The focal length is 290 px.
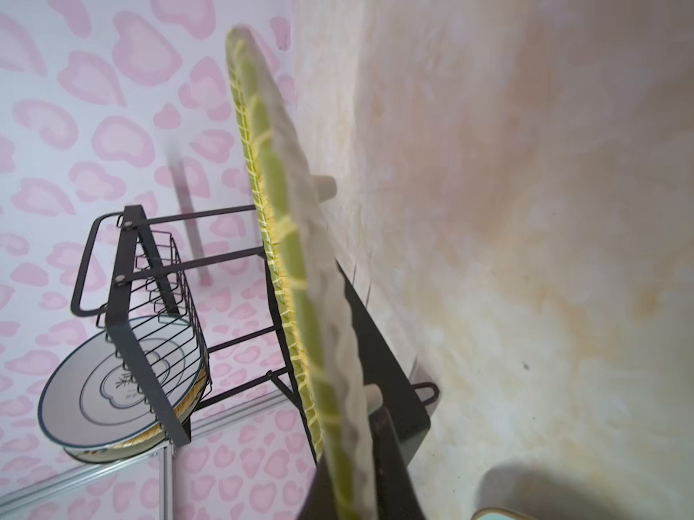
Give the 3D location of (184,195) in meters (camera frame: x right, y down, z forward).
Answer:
(-0.275, -0.103, 0.509)

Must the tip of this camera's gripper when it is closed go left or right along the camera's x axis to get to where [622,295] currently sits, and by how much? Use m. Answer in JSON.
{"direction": "right", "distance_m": 0.111}

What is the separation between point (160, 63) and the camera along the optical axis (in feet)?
1.305

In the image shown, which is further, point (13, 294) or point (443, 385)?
point (13, 294)

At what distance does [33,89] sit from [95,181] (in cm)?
11.5

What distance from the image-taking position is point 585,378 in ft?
0.443

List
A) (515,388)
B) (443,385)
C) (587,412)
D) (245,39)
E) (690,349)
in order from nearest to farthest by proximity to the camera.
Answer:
(245,39)
(690,349)
(587,412)
(515,388)
(443,385)

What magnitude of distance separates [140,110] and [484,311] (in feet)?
1.631

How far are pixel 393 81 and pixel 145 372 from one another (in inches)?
14.19

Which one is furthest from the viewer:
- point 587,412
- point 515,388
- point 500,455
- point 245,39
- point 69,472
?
point 69,472

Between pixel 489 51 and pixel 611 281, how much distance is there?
12.1 centimetres

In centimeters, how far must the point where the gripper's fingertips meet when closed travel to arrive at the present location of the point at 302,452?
95.5

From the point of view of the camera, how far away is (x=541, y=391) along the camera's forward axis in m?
0.157

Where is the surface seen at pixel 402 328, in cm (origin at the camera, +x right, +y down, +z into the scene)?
(5.4, 6.2, 28.2)

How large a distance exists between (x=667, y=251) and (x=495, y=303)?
83 millimetres

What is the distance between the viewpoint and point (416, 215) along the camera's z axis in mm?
230

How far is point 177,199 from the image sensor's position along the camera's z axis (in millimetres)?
508

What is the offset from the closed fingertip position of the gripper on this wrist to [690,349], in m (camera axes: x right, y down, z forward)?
(0.122, -0.021, 0.006)

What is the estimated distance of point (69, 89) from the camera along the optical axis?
1.250 ft

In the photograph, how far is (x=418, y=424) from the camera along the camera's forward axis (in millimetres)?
221

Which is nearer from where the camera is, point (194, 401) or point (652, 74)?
point (652, 74)

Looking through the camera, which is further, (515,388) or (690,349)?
(515,388)

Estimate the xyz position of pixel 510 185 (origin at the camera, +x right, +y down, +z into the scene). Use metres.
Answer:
(0.088, -0.037, 0.153)

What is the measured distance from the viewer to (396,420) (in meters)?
0.220

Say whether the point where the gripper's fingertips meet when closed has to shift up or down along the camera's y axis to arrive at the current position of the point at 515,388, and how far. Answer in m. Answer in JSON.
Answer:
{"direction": "down", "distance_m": 0.022}

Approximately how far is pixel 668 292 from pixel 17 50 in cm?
59.6

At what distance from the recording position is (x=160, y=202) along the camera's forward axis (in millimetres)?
500
